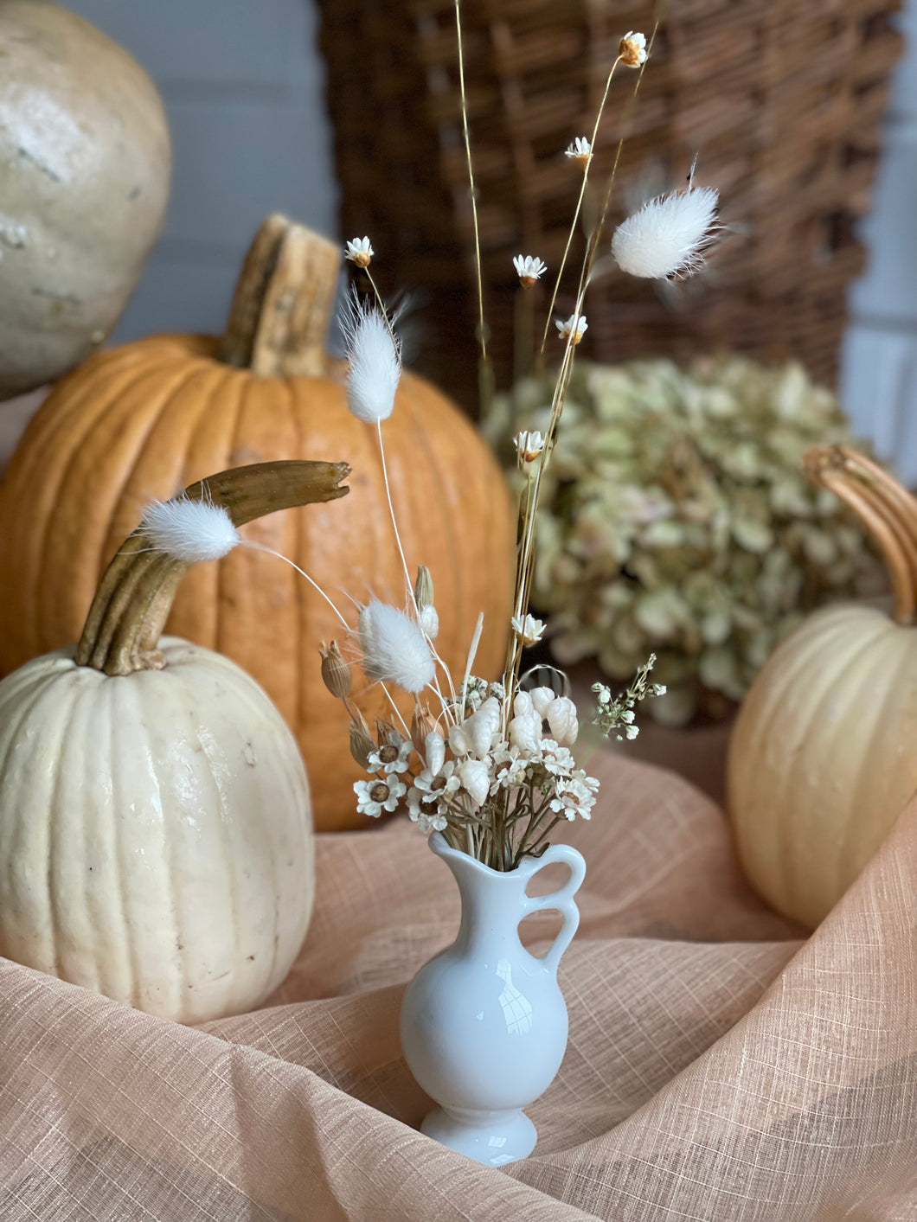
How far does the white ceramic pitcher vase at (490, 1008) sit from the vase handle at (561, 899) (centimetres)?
I get 3.7 centimetres.
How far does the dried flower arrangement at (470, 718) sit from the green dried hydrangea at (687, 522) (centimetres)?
I get 39.3 centimetres.
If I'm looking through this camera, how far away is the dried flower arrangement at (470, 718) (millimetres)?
Close to 496 millimetres.
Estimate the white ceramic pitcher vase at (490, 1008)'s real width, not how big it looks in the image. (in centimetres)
Best guess: 4.3 centimetres.
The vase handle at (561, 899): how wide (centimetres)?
Around 1.4 centimetres across.
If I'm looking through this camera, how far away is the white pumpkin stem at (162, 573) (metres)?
The camera is 0.573 metres from the white pumpkin stem at (162, 573).
